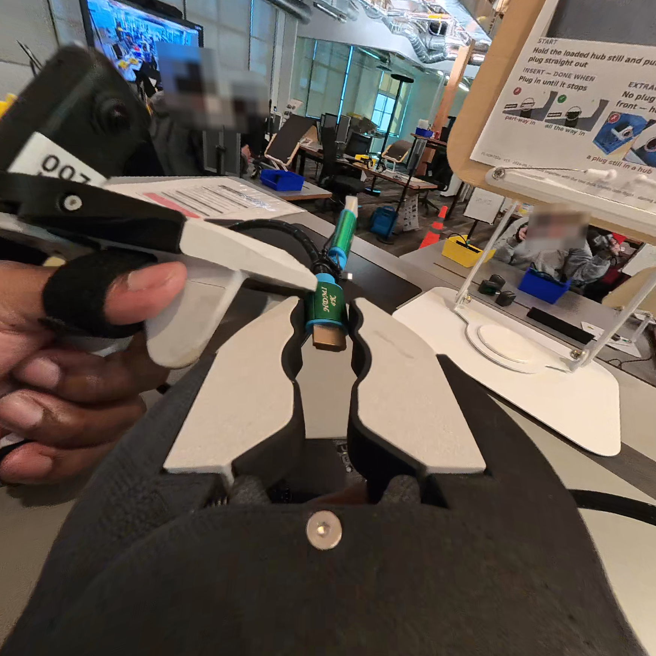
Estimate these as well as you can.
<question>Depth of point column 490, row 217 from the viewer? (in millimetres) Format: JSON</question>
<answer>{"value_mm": 2398}</answer>
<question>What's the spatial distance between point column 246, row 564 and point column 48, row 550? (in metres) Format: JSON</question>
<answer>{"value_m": 0.155}</answer>
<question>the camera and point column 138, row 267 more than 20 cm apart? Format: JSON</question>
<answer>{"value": false}</answer>
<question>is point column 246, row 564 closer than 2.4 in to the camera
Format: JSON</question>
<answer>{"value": true}</answer>
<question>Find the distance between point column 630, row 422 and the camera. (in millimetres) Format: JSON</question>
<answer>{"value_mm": 288}</answer>
